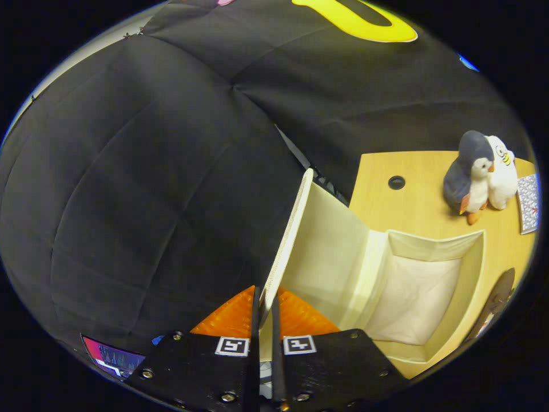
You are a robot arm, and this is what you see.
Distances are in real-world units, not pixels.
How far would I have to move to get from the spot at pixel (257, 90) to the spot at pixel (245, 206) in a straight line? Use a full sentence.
The 3D distance between the spot at pixel (257, 90) and the spot at pixel (245, 206) comes to 53 centimeters.
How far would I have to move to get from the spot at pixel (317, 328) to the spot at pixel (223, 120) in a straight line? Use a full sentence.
The 3D distance between the spot at pixel (317, 328) and the spot at pixel (223, 120) comes to 70 centimeters.
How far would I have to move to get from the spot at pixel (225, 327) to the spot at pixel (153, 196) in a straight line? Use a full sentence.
The 3D distance between the spot at pixel (225, 327) and the spot at pixel (153, 196) comes to 56 centimeters.
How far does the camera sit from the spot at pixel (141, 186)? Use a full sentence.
The distance between the lens and the spot at pixel (141, 186) is 47 centimeters.
